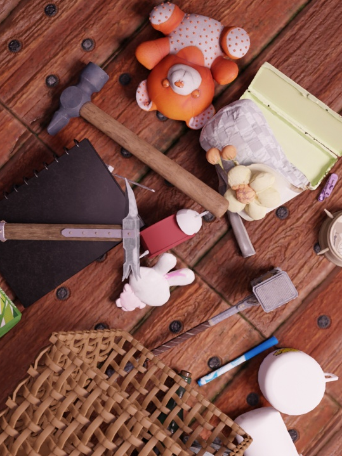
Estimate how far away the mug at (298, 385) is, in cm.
88.7
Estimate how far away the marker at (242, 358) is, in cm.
91.4
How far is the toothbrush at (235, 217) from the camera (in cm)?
92.7
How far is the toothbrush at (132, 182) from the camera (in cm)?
85.7
